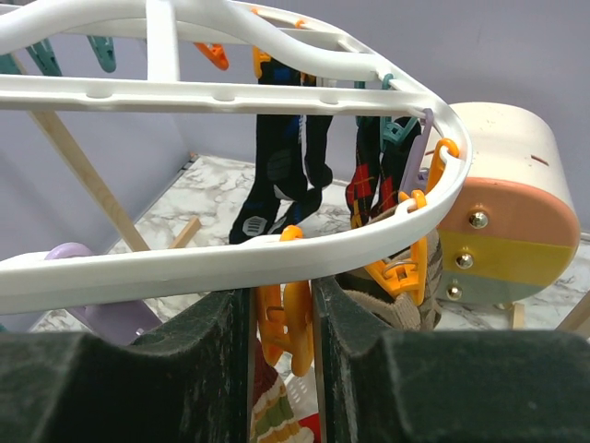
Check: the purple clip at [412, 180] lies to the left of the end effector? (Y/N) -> N
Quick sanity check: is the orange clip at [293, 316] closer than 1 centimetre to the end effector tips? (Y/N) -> N
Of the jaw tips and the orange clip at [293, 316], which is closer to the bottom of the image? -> the orange clip at [293, 316]
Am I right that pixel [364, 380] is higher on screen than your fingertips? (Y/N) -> N
